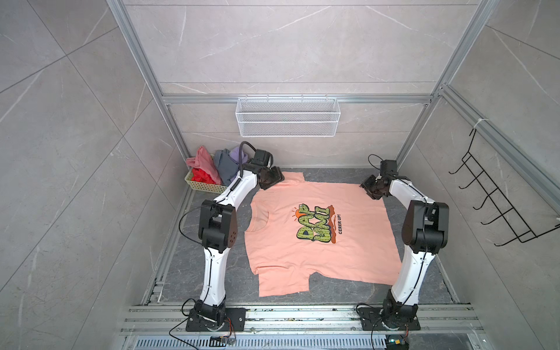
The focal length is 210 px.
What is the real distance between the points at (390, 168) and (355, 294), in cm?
50.5
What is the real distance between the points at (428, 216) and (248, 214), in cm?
72.8
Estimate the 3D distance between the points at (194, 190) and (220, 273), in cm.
62.2
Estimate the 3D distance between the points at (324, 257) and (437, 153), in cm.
68.4
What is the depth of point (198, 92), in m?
0.922
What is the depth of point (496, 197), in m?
0.692
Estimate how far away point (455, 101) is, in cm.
81.1
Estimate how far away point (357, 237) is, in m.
0.958
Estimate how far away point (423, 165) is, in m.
1.036
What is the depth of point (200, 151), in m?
1.101
